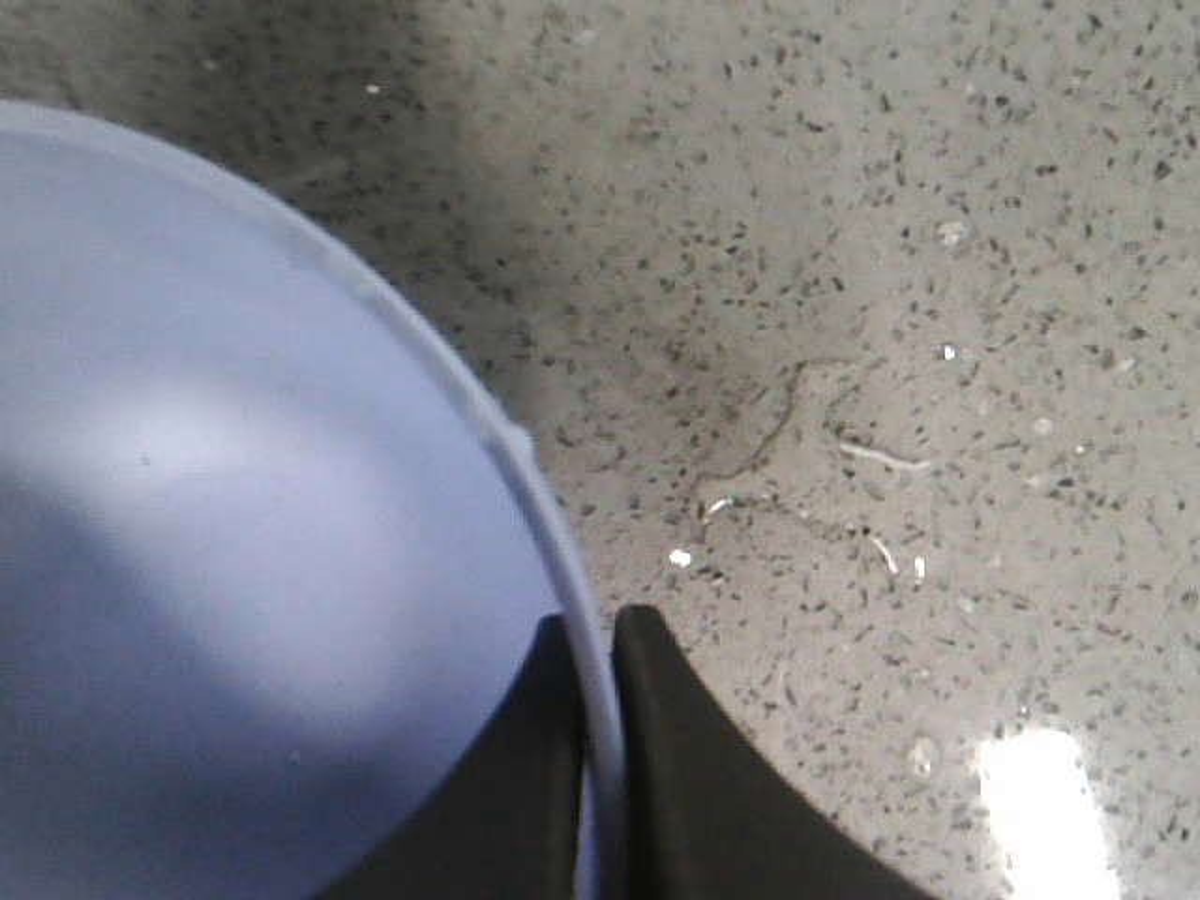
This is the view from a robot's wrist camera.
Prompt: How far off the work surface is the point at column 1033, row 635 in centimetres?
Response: approximately 0.0 cm

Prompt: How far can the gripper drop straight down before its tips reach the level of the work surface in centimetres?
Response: approximately 5.9 cm

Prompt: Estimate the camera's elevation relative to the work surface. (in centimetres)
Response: approximately 17.5 cm

